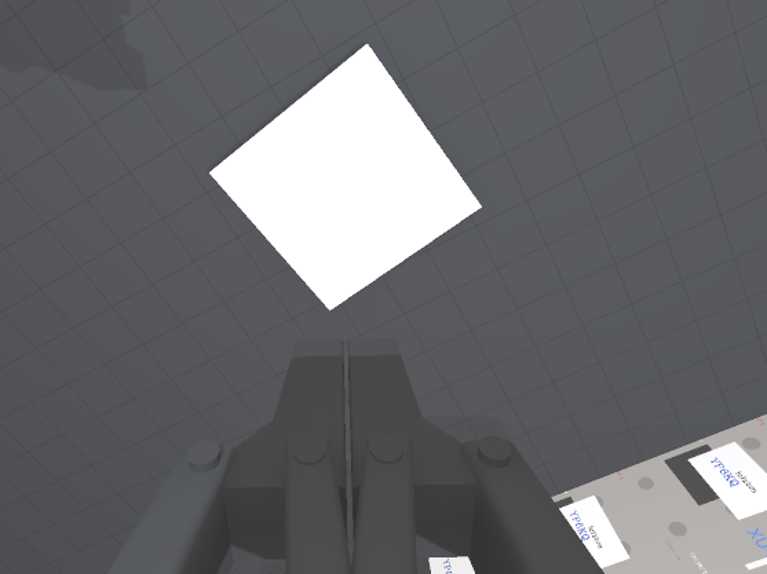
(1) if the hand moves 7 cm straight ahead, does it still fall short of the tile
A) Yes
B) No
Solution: A
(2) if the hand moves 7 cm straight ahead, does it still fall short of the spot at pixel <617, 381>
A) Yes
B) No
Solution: A
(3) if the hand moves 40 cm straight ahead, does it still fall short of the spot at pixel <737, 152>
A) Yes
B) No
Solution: B
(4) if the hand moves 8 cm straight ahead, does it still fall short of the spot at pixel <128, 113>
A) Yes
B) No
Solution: A
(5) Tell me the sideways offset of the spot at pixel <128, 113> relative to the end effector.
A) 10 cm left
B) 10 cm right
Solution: A
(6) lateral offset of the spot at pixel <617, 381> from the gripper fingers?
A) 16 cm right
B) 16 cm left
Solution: A
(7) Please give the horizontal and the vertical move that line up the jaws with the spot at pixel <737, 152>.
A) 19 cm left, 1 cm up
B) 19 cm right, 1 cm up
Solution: B
